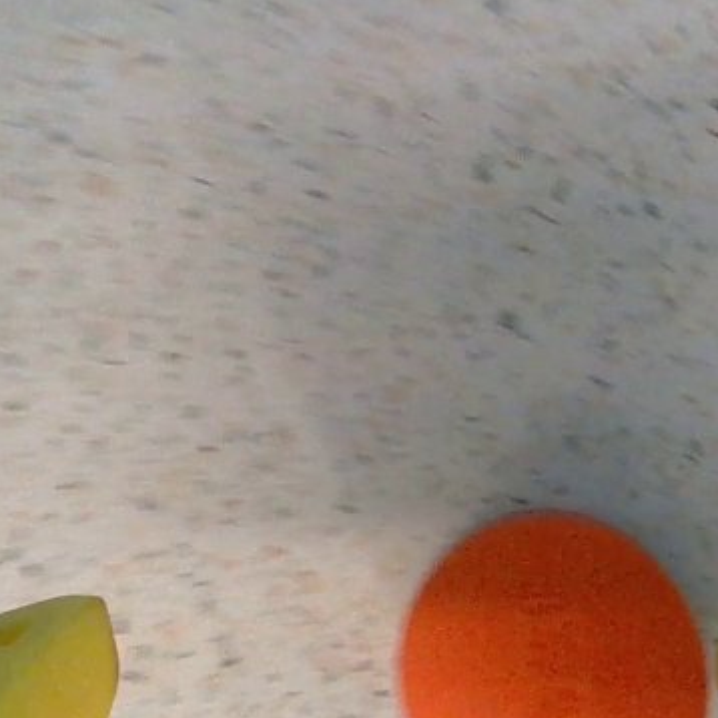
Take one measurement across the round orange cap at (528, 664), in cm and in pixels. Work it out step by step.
Physical size ≈ 5.0 cm
Edges: (400, 664), (704, 664)
Size in the image = 704 − 400 = 304 px
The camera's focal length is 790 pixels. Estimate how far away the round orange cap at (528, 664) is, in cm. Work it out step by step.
Depth = focal length × physical size / size in the image = 790 × 5.0 / 304 = 13.0 cm
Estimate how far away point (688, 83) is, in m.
0.15
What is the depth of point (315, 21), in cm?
17.2
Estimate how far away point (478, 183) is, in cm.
16.0
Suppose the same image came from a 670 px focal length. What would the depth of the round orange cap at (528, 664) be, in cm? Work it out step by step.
Depth = focal length × physical size / size in the image = 670 × 5.0 / 304 = 11.0 cm
